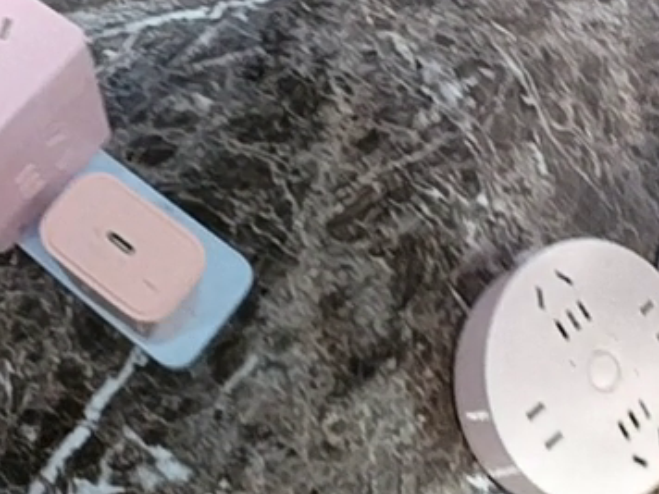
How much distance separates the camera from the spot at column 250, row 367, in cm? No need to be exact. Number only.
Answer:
22
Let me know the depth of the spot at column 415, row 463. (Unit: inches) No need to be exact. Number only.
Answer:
9
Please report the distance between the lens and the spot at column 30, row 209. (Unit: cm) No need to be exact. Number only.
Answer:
19
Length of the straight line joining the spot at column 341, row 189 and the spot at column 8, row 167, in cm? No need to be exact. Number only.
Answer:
13
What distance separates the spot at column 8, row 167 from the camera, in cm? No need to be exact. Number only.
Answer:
16
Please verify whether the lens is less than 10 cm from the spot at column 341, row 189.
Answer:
no
